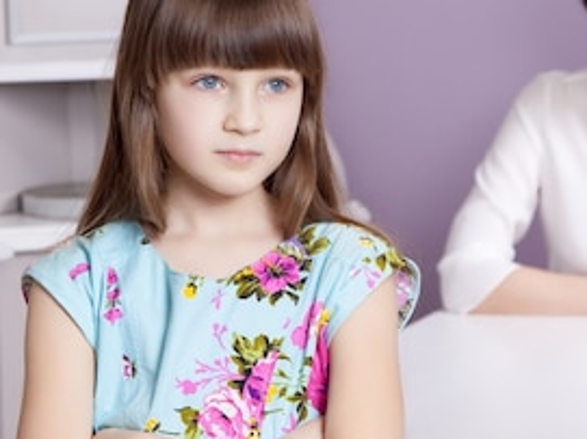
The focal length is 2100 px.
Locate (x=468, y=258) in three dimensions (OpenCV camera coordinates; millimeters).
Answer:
(250, 56, 2997)

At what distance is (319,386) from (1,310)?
1.75m

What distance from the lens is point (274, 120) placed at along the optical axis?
1459 millimetres

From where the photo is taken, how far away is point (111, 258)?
1518 mm

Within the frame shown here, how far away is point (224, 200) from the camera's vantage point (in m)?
1.53

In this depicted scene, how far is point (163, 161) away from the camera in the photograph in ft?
5.02

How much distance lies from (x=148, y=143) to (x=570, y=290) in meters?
1.48

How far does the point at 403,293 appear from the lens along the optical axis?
5.11 ft

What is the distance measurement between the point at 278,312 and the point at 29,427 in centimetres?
19

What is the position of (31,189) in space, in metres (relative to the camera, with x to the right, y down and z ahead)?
(-0.43, -0.05, 3.47)

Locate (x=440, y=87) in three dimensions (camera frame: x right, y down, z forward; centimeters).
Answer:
(25, -22, 351)

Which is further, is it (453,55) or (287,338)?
(453,55)

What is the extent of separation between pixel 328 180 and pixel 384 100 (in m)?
1.99

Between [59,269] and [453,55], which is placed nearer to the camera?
[59,269]

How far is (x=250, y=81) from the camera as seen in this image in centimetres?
145

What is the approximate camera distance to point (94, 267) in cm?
151

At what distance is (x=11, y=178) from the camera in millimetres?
3440

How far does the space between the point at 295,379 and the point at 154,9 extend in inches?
10.9

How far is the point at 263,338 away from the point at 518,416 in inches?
31.6

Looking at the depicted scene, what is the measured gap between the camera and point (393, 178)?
140 inches
